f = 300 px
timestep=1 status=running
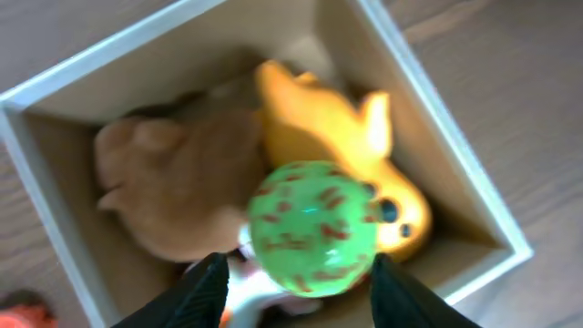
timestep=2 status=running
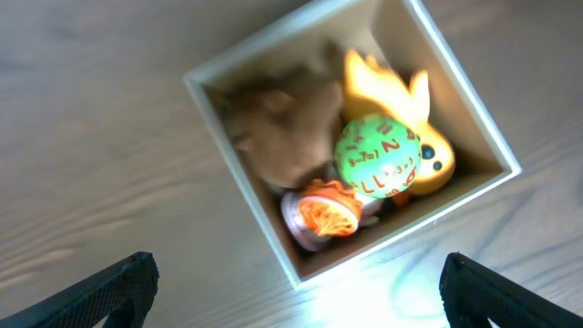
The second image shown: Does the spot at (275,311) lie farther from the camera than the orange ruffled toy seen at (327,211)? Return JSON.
{"value": true}
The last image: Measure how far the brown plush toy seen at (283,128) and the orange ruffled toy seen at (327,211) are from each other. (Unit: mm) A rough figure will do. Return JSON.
{"value_mm": 78}
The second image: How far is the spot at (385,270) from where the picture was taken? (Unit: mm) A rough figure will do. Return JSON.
{"value_mm": 314}
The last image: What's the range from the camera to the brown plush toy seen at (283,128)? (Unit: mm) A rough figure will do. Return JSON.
{"value_mm": 251}
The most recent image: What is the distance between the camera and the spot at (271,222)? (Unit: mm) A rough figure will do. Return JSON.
{"value_mm": 226}
